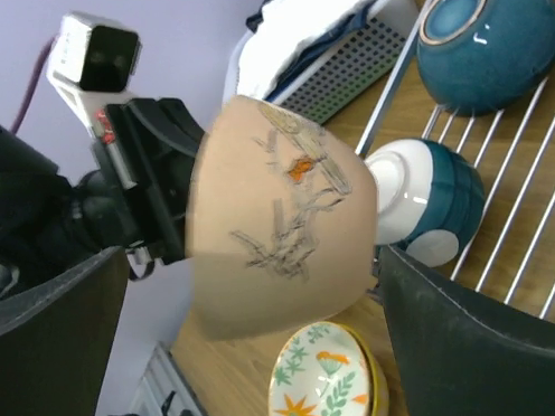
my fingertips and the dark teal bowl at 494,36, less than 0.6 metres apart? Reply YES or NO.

YES

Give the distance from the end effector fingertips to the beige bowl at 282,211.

2.0 centimetres

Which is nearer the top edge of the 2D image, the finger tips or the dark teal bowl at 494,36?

the dark teal bowl at 494,36

